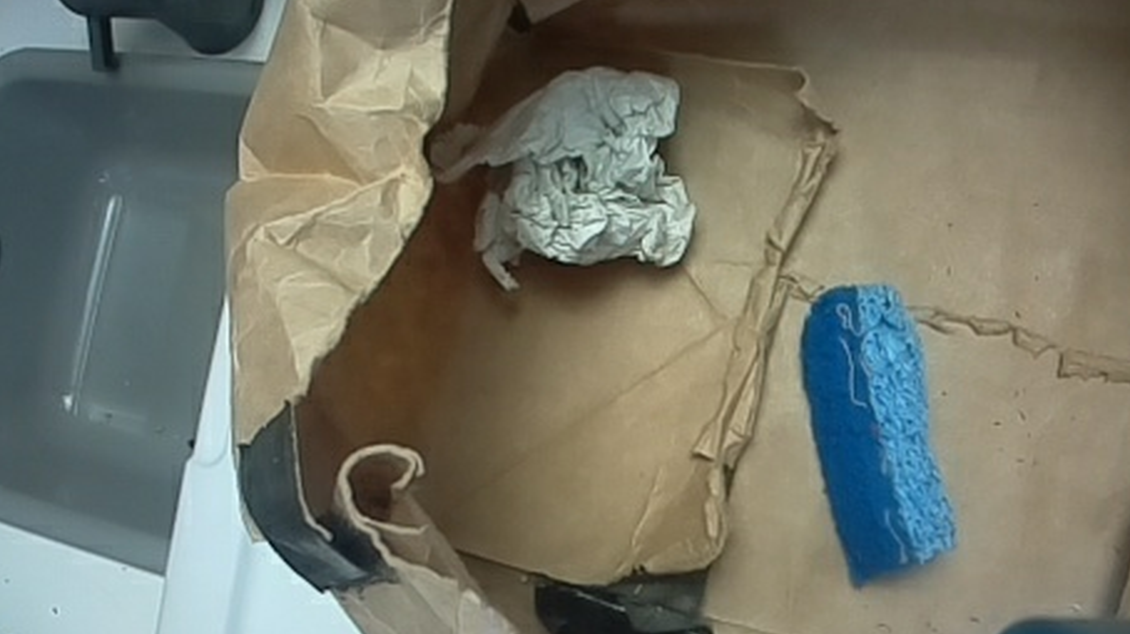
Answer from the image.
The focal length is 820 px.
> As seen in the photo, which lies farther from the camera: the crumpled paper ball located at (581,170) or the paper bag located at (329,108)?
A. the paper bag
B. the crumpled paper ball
B
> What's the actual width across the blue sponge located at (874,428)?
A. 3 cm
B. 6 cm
A
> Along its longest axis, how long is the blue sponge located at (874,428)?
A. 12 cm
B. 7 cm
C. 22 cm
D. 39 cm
B
